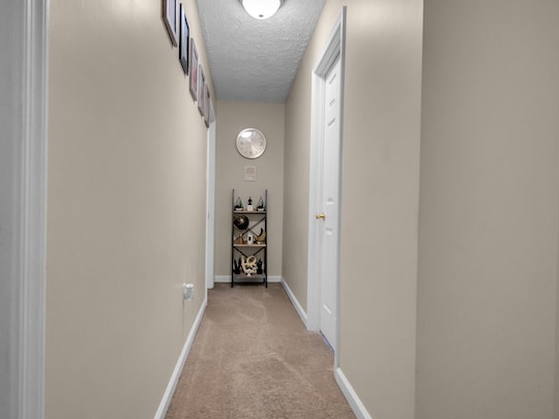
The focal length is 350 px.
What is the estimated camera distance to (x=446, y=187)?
3.64 ft

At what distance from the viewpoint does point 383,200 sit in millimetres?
1428

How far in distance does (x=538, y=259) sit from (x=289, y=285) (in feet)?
10.7

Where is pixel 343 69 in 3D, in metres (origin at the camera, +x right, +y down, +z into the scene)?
(0.35, -0.78, 2.04)

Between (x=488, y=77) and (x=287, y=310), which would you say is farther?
(x=287, y=310)

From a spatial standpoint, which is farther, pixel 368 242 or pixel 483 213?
pixel 368 242

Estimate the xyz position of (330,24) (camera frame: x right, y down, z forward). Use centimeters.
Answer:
(34, -123, 243)

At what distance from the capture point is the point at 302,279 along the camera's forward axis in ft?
10.6

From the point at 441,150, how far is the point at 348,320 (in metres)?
1.02

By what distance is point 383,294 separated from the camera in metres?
1.39

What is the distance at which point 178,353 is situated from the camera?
1.94 meters

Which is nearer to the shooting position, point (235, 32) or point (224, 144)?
point (235, 32)

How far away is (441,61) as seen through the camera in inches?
44.2

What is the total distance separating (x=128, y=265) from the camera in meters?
1.07

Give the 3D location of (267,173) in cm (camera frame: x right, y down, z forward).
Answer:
(-17, -48, 482)

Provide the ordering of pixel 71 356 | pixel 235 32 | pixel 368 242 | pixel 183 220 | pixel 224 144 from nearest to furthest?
pixel 71 356
pixel 368 242
pixel 183 220
pixel 235 32
pixel 224 144

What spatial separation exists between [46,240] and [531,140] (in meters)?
1.13

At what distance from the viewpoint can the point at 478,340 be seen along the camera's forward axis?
1038 mm

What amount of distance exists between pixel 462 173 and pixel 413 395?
71cm

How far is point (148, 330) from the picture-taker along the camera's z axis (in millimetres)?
1302

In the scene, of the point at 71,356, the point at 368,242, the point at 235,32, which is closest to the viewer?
the point at 71,356

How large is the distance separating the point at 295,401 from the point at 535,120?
1.53 m

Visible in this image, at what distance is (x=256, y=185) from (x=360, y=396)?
3475 millimetres
